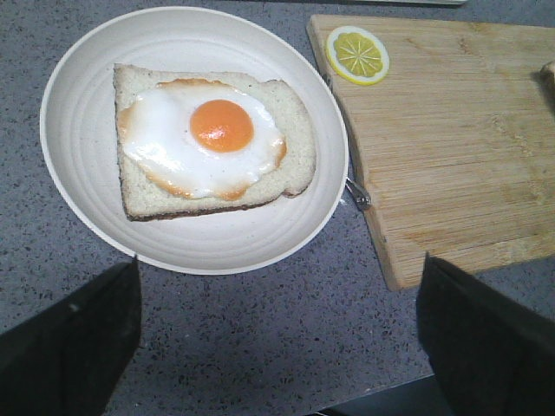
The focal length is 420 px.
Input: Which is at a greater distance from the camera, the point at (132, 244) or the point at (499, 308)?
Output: The point at (132, 244).
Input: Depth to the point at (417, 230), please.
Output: 31.4 cm.
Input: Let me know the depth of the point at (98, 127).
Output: 27.9 cm.
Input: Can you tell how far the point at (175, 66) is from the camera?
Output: 31.7 cm.
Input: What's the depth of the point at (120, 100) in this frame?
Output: 27.0 cm.
